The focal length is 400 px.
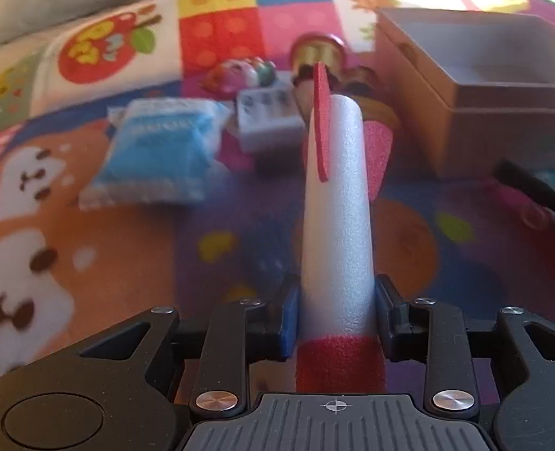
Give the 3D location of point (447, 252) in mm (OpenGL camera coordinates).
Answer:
(95, -17, -211)

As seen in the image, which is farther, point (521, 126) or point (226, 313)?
point (521, 126)

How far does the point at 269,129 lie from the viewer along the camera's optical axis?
0.281 meters

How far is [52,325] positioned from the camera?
0.198m

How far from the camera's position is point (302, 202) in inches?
10.03

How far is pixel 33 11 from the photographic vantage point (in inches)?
40.25

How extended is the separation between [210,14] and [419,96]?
0.297 metres

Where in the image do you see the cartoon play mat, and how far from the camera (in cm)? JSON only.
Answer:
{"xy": [64, 240], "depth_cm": 24.9}

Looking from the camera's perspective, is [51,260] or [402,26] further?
[402,26]

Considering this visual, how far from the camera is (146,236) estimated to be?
0.806ft

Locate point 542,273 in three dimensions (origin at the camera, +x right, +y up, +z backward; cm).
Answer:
(14.6, -3.0, -18.8)

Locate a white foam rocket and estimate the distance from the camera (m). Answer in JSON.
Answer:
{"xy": [336, 208], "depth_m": 0.140}

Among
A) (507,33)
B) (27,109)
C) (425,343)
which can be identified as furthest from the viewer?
(27,109)

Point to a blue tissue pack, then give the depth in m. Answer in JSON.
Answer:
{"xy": [155, 150], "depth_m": 0.229}

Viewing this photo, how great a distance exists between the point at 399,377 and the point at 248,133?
19.4 cm

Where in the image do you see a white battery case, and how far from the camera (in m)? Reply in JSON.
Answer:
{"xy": [263, 116], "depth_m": 0.295}

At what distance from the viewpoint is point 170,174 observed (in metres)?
0.219

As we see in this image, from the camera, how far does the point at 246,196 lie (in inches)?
10.39

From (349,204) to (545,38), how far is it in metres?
0.354

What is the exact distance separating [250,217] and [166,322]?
0.159 m

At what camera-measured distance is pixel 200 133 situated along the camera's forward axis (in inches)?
9.50
